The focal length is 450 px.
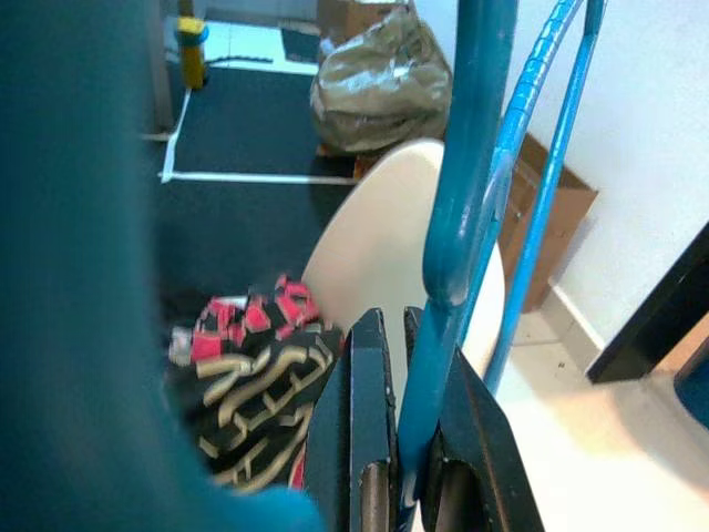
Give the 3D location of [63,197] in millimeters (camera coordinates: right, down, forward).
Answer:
(-56, -12, 88)

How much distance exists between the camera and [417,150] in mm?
390

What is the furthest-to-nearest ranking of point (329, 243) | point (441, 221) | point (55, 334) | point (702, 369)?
1. point (702, 369)
2. point (329, 243)
3. point (55, 334)
4. point (441, 221)

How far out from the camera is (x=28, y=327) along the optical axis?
0.279 ft

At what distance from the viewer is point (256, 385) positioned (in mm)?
286

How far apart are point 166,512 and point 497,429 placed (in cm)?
7.0

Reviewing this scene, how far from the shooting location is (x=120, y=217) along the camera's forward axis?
98 millimetres

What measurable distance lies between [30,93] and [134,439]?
7.1 centimetres

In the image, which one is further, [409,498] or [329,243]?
[329,243]

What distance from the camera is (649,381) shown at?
1128 millimetres

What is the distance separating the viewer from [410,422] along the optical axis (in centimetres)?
7.2

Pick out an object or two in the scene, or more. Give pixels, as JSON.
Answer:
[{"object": "blue hanger", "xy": [466, 166]}]

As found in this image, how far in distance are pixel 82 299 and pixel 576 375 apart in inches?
48.28

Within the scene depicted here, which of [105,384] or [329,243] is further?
[329,243]

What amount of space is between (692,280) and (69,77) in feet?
3.589

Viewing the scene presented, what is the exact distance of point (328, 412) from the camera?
0.246 ft

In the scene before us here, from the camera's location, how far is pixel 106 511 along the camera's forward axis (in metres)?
0.087

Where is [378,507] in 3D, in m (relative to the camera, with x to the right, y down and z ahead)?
(0.004, 0.035, 0.063)
